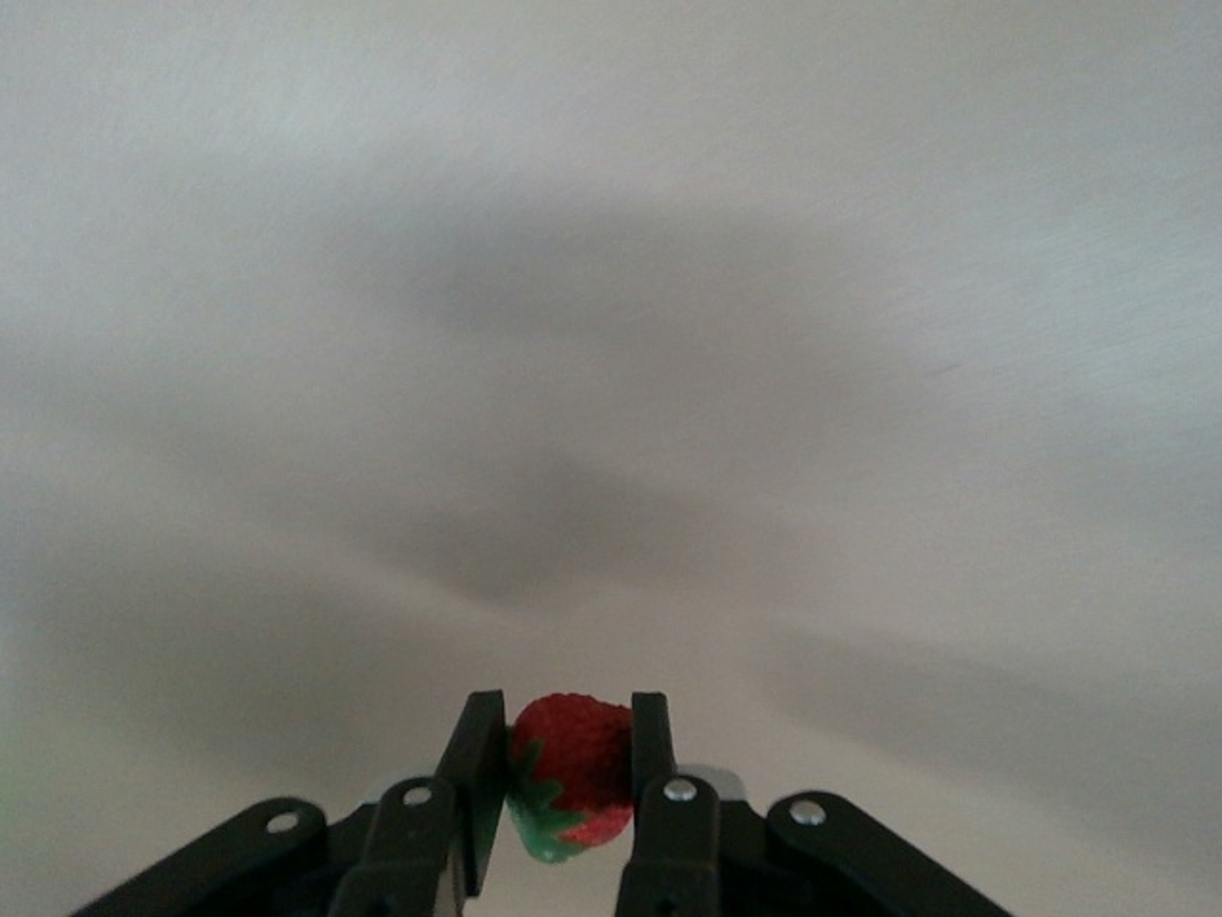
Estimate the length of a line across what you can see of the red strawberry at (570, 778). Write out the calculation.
True size ≈ 3.2 cm
Edges: (570, 694), (570, 856)
Size in the image = 856 − 694 = 162 px
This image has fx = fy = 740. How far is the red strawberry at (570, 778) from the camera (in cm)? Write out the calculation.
Distance from the camera = focal length × true size ÷ size in the image = 740 × 3.2 ÷ 162 = 14.6 cm
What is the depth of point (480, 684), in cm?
27.6
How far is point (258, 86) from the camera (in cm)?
24.6
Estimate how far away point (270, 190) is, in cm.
25.4
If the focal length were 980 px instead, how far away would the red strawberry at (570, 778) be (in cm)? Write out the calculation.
Distance from the camera = focal length × true size ÷ size in the image = 980 × 3.2 ÷ 162 = 19.4 cm
